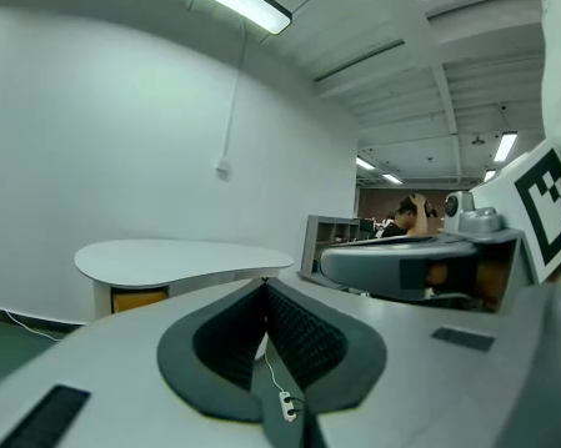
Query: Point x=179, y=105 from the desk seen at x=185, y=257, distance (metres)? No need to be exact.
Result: ~1.0m
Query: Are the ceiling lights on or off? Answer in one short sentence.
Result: The ceiling lights are on.
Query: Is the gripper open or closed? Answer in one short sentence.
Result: The gripper's fingers are open at the near end, with their far tips meeting.
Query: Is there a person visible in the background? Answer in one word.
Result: Yes
